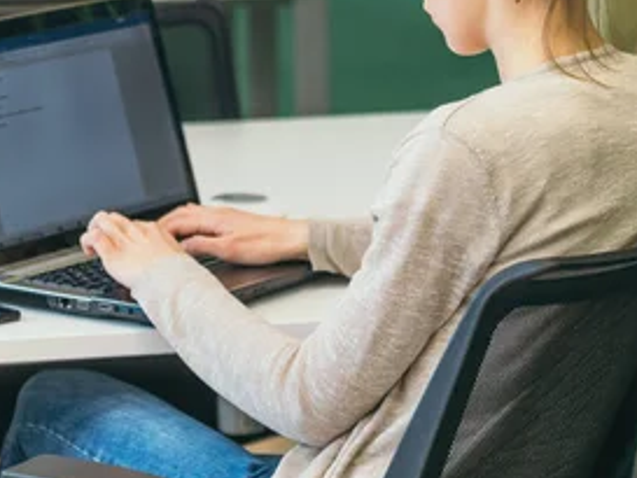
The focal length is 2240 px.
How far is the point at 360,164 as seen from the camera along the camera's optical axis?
118 inches

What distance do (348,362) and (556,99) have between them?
0.29m

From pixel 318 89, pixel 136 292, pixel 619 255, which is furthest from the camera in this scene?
pixel 318 89

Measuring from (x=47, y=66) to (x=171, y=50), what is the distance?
930 millimetres

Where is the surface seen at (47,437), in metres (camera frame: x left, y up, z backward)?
(0.28, -0.20, -2.28)

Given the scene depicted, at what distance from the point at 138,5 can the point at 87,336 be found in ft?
1.65

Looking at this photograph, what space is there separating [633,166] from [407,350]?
0.85 ft

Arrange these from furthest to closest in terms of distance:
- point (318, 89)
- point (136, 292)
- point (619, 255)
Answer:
point (318, 89), point (136, 292), point (619, 255)

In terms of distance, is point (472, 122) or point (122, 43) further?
point (122, 43)

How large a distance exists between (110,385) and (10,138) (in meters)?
0.29

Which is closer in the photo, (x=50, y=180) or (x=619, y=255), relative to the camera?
(x=619, y=255)

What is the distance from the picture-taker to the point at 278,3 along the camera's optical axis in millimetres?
4547

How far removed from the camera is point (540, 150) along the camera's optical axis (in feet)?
6.18

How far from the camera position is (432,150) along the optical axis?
1868 millimetres

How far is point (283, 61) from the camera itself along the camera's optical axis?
697cm

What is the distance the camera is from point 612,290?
5.75ft

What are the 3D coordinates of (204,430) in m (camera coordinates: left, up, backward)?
(0.11, -0.19, -2.22)

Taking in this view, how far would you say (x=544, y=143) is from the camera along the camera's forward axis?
1.89m

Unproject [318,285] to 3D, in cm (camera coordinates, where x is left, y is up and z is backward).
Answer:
(0, -5, -242)

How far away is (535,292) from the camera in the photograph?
66.5 inches

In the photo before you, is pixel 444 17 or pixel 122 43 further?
pixel 122 43

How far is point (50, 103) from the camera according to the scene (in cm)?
246

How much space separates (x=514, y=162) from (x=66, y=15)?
78 centimetres
